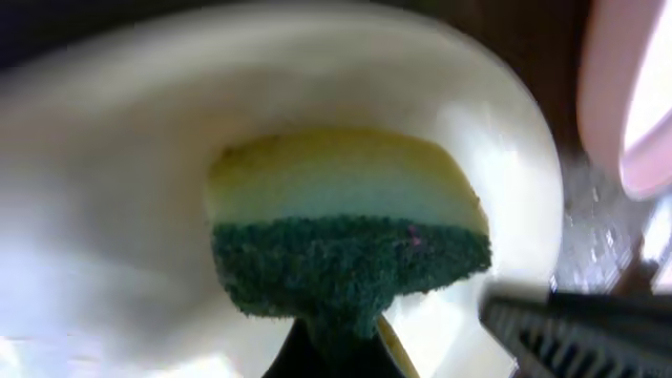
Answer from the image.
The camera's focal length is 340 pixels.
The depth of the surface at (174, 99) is 2.6 inches.
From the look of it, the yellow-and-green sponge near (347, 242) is 2.8 inches from the camera.
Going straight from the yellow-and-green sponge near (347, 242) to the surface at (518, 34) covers 3.3 inches.
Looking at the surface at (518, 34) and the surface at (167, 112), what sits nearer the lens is the surface at (167, 112).
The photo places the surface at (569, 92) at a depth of 5.0 inches.
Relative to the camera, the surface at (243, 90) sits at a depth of 2.8 inches.
